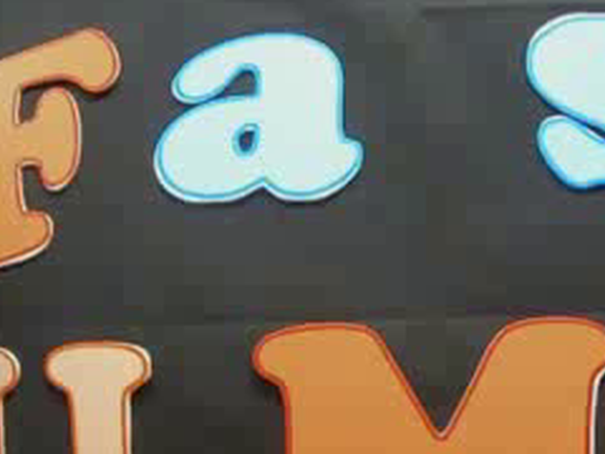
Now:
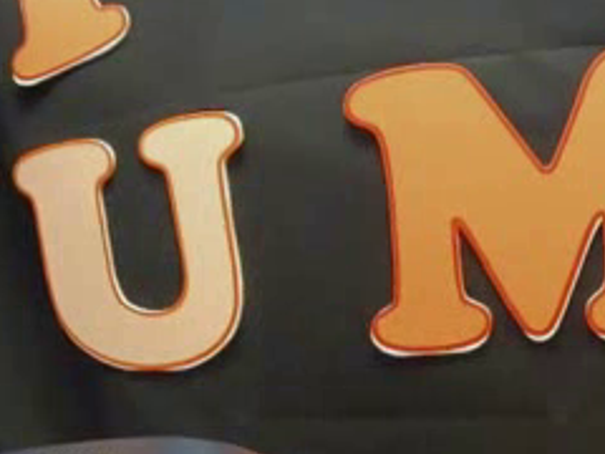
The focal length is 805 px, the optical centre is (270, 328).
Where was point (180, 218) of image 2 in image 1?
[78, 441]
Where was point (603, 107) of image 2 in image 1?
[501, 379]
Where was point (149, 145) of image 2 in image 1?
[56, 365]
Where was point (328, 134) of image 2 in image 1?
[234, 382]
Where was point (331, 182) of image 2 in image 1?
[231, 428]
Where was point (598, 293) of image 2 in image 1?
out of view
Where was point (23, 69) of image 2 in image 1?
out of view
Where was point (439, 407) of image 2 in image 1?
out of view
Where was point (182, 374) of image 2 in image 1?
out of view
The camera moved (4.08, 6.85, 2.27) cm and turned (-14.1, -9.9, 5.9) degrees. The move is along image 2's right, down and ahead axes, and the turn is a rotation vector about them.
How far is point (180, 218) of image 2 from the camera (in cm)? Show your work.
Same point in image 1: (78, 441)
Lens distortion: too large to triangulate
Depth ≈ 87.7 cm
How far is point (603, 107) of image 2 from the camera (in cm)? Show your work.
Same point in image 1: (501, 379)
Lens distortion: too large to triangulate
Depth ≈ 67.1 cm
